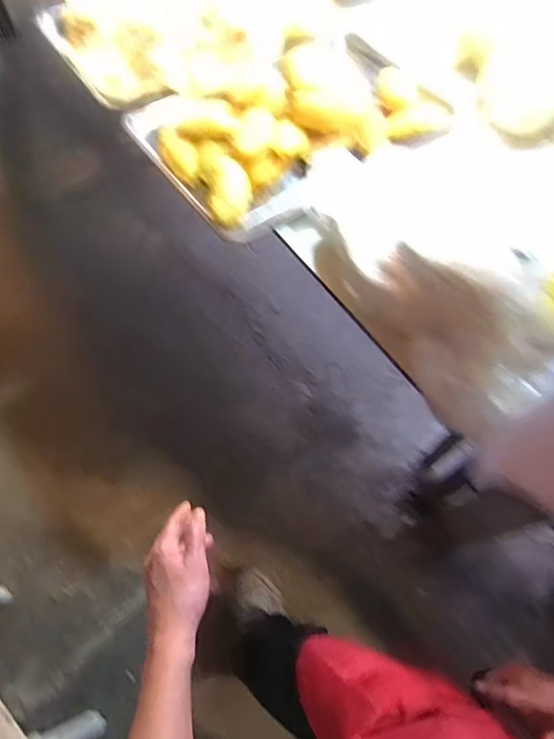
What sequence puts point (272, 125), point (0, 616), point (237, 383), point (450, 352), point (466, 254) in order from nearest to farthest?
point (450, 352), point (272, 125), point (466, 254), point (0, 616), point (237, 383)

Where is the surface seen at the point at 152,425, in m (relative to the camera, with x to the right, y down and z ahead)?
(-0.427, 0.191, 1.657)

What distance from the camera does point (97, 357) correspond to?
169.6 centimetres

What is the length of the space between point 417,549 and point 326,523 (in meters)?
0.270

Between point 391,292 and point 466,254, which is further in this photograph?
point 466,254

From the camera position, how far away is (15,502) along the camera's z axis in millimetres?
1450

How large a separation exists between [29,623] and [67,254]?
1.152 m

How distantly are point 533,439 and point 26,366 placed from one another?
5.175 ft

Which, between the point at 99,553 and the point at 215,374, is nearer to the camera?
the point at 99,553

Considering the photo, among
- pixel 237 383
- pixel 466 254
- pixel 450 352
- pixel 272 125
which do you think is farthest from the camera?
pixel 237 383

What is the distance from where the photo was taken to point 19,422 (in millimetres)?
1579

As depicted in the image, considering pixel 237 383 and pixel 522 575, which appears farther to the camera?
pixel 237 383

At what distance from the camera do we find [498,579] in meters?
1.368

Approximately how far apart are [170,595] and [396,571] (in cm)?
105.8

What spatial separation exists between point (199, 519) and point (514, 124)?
100.8 centimetres

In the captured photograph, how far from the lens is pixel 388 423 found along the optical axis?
1.495m

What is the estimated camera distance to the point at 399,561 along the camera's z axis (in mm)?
1378

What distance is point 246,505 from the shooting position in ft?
4.992

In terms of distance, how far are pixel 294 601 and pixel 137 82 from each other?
129.6 centimetres

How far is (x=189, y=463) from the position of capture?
158.6 centimetres

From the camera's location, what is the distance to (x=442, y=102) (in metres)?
1.023

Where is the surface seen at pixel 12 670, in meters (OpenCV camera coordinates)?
(-0.677, 0.768, 1.245)

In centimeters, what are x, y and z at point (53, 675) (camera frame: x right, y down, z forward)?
(-58.3, 79.6, 126.9)
